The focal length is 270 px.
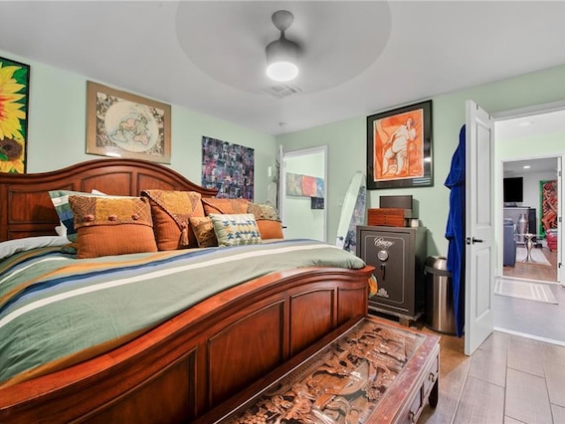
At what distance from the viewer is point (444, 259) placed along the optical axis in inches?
105

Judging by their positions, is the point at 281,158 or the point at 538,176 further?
the point at 538,176

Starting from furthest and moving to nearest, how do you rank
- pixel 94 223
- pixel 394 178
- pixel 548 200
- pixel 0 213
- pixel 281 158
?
pixel 548 200 → pixel 281 158 → pixel 394 178 → pixel 0 213 → pixel 94 223

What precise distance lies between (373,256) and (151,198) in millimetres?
2304

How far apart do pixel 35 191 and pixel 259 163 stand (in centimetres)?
262

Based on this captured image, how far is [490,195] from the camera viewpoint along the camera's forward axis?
2.61 meters

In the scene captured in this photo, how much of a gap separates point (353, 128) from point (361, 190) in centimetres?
83

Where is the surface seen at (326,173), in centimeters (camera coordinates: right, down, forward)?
(63, -54, 381)

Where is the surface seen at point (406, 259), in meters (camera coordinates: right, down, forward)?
(1.27, 0.49, 2.77)

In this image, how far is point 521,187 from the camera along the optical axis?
8.37 meters

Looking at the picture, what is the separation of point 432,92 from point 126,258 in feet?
10.3

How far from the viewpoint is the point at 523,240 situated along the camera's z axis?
8.17 m

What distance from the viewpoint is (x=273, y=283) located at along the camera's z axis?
115cm

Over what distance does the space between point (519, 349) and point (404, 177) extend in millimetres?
1855

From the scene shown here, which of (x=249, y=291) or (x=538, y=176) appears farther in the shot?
(x=538, y=176)

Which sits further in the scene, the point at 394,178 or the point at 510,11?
the point at 394,178

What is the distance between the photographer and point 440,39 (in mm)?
1933

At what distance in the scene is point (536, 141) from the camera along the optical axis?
4.54 meters

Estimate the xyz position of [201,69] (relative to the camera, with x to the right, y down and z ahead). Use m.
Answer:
(-0.71, -1.25, 2.32)

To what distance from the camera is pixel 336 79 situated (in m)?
2.49

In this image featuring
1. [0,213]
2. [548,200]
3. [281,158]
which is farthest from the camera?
[548,200]

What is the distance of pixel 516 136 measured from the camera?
4534mm

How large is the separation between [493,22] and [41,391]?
276cm
